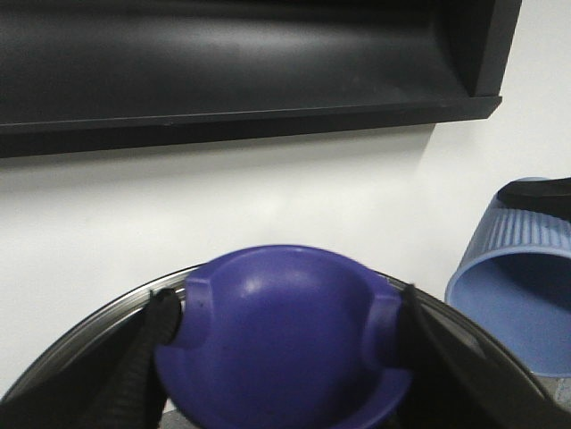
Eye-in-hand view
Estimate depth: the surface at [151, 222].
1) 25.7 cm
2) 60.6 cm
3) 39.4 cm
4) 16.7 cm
3)
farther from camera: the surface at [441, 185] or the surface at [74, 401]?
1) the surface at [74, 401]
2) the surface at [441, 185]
2)
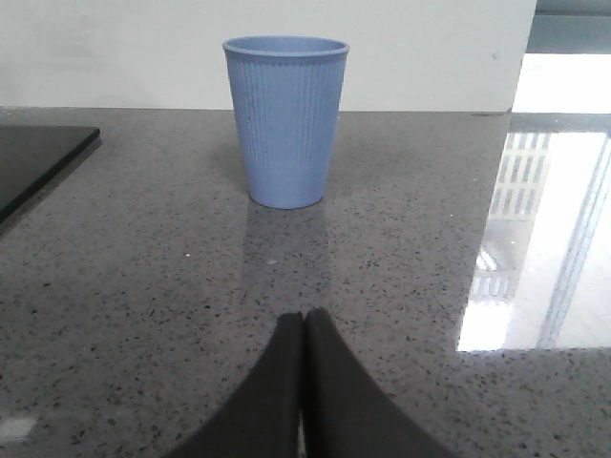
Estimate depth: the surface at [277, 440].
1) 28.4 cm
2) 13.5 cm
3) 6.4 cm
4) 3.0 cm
3)
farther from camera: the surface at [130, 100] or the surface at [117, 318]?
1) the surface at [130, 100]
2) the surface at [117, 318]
1)
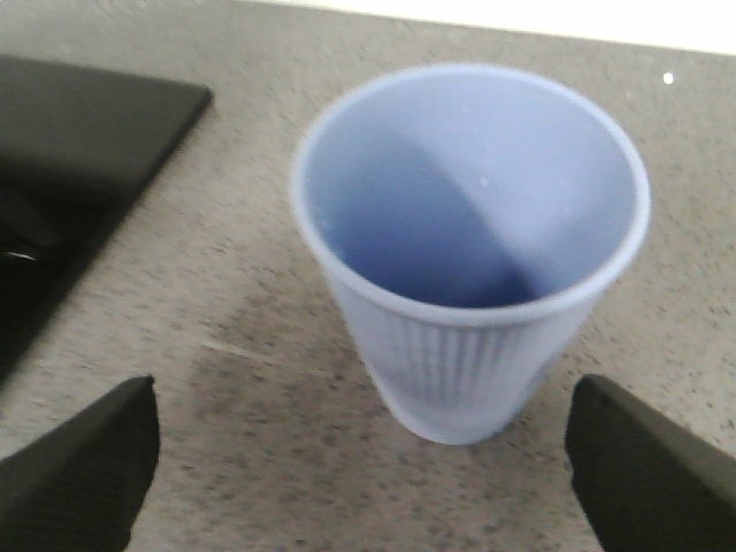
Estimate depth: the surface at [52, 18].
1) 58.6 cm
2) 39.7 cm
2)
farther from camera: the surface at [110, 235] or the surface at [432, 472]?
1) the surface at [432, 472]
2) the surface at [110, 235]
2)
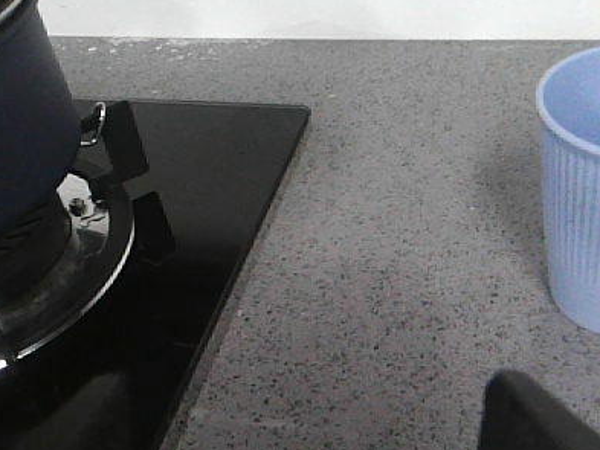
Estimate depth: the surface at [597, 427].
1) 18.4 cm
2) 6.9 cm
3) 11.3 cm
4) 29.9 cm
4)
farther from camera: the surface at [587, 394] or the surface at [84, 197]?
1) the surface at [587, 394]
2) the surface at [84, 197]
2)
